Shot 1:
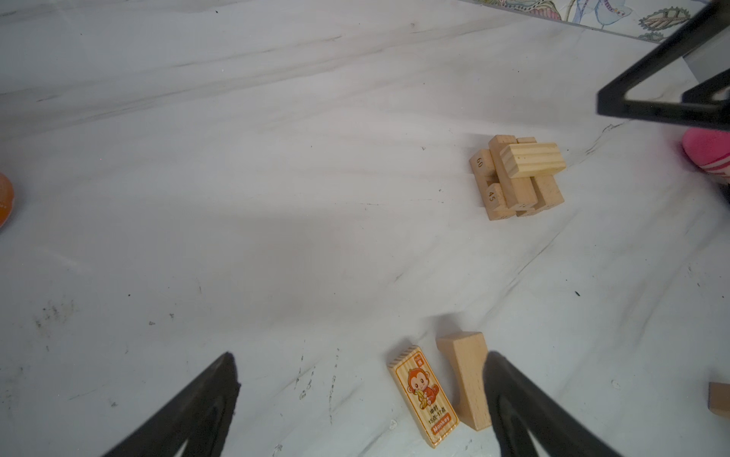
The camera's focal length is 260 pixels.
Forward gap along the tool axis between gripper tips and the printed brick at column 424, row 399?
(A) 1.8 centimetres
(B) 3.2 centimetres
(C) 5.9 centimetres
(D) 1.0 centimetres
(C) 5.9 centimetres
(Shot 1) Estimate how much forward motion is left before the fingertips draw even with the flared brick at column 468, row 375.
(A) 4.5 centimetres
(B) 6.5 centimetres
(B) 6.5 centimetres
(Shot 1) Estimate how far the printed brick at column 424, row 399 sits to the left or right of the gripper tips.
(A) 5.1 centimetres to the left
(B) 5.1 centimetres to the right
(B) 5.1 centimetres to the right
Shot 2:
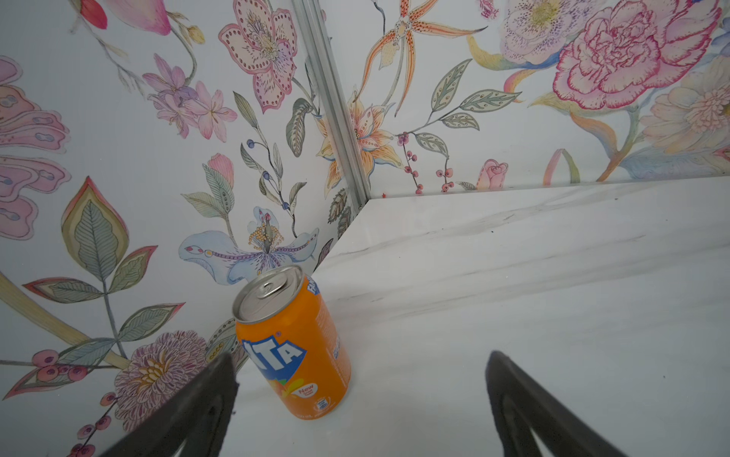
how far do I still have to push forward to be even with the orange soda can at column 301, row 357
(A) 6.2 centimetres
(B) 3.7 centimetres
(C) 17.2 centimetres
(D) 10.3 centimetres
(A) 6.2 centimetres
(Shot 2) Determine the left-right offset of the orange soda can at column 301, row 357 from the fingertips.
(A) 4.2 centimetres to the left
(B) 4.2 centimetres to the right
(A) 4.2 centimetres to the left
